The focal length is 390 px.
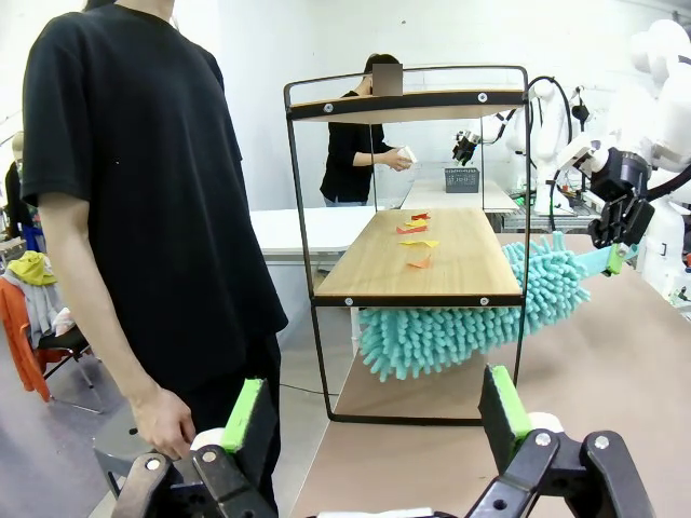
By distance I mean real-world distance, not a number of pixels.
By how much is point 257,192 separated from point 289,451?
1.476 meters

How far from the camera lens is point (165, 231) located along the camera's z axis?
1.548 ft

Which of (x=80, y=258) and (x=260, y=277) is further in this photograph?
(x=260, y=277)

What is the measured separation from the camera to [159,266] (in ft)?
1.546

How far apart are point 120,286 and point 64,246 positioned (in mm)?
94

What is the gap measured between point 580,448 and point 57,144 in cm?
49.4

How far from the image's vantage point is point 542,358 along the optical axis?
1.610 ft

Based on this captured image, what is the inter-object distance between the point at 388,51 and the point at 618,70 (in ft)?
7.150

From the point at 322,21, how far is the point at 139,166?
340.9 centimetres

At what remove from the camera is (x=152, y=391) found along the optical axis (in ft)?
1.505

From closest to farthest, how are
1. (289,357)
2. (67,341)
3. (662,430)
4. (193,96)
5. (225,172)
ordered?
1. (662,430)
2. (193,96)
3. (225,172)
4. (67,341)
5. (289,357)

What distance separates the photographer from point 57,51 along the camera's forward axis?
317 millimetres

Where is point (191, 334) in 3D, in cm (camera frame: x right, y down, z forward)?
(-21.8, 9.7, 51.6)

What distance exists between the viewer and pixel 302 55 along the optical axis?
2.919 meters

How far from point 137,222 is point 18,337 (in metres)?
1.767

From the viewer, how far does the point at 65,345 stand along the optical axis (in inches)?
58.66

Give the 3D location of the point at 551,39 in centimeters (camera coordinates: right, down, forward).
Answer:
(182.2, -200.6, 273.2)

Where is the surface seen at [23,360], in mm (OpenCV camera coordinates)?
(-1716, 511, 1519)

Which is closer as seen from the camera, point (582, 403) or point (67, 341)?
point (582, 403)

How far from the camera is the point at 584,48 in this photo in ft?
8.758

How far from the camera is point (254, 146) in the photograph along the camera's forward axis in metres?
2.213

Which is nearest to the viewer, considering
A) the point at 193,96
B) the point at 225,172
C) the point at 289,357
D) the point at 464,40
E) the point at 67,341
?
the point at 193,96
